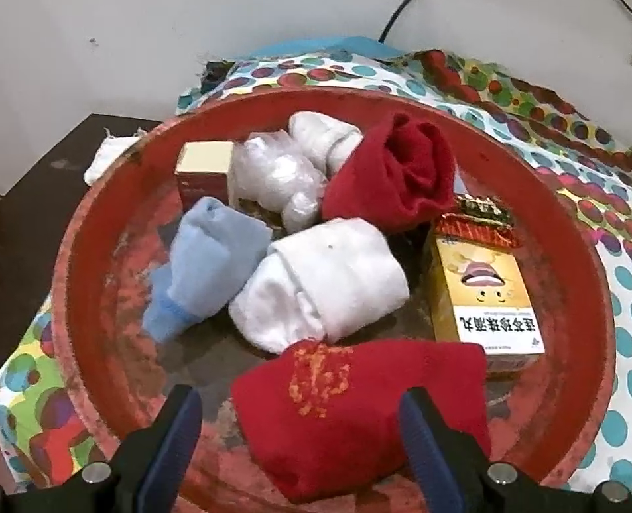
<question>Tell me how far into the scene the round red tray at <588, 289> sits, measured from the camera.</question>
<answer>0.214 meters</answer>
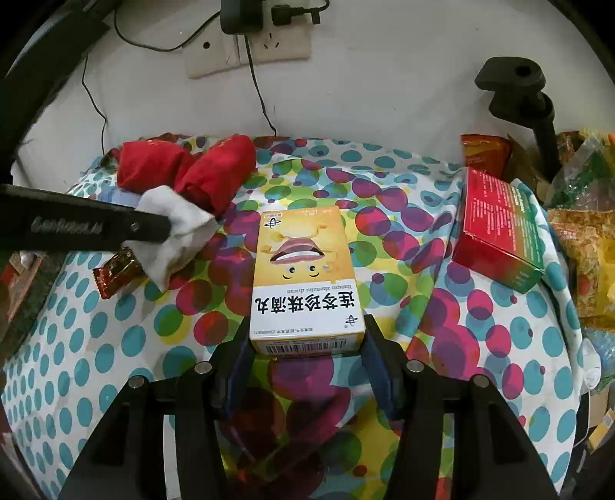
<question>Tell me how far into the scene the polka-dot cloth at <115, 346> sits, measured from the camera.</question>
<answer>0.122 meters</answer>
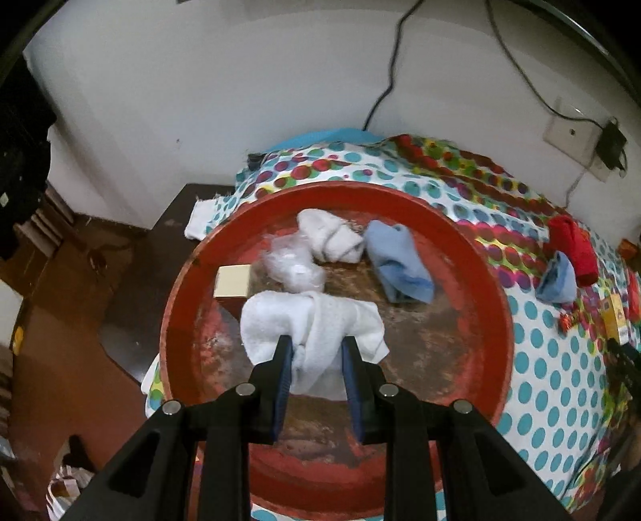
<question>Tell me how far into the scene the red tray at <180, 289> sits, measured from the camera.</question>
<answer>0.216 meters</answer>
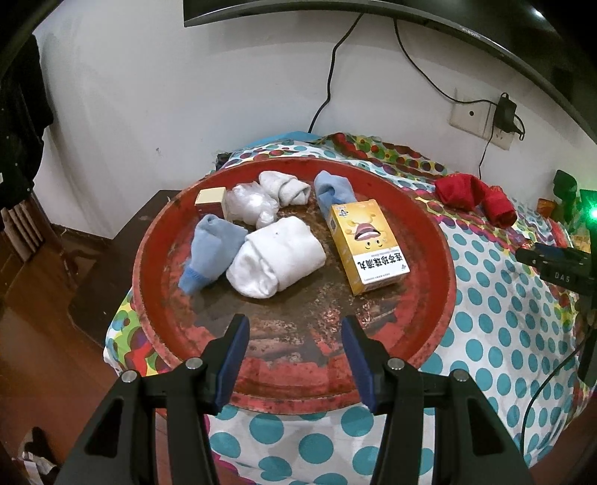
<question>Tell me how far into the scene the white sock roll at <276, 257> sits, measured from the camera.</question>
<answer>0.181 meters</answer>
